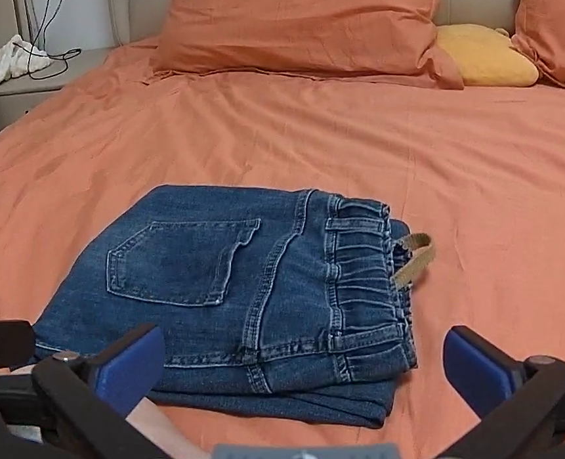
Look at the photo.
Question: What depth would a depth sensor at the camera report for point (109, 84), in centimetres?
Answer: approximately 102.8 cm

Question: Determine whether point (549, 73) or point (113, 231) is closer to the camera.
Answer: point (113, 231)

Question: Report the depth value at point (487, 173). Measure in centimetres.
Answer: approximately 58.5 cm

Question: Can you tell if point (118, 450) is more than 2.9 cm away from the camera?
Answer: yes

